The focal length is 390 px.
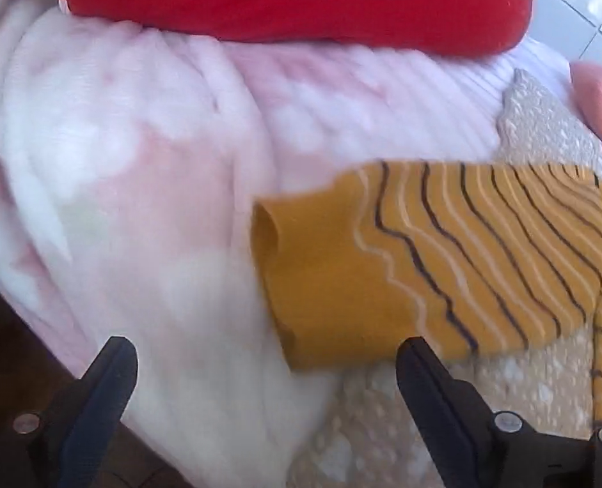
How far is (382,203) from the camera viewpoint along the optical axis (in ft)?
0.641

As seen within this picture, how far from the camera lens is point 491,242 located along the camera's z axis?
8.75 inches

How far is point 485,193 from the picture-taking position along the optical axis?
0.251 metres

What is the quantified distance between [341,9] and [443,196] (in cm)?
18.7

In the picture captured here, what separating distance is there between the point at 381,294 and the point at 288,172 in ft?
0.276

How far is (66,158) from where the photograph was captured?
0.176 metres

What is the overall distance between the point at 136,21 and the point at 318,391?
274 millimetres

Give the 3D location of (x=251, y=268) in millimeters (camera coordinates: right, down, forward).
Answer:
(-21, 10, 164)

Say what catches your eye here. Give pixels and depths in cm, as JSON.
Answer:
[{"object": "fluffy pink-white blanket", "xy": [119, 190], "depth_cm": 17.0}]

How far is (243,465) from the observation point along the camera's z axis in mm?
154

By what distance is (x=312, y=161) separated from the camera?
0.715 ft

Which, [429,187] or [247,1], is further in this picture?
[247,1]

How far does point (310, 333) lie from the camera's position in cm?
14.0

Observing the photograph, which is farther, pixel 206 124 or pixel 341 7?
pixel 341 7

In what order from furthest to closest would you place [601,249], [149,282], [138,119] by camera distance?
[601,249], [138,119], [149,282]

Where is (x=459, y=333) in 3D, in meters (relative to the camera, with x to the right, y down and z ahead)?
(0.070, 0.040, 0.160)

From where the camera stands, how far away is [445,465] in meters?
0.074

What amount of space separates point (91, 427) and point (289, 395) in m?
0.095
